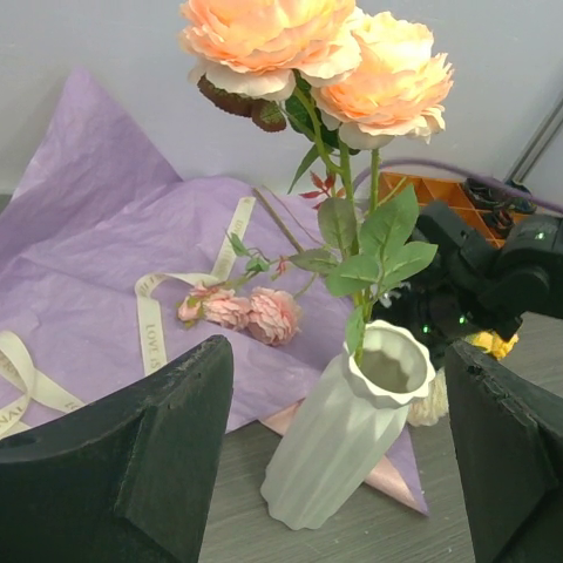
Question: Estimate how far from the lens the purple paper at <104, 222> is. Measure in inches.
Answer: 26

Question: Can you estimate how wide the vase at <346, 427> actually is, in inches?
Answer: 3

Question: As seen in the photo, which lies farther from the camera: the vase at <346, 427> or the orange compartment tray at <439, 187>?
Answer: orange compartment tray

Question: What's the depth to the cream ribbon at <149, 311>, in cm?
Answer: 58

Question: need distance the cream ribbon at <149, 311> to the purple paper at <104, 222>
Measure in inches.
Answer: 6

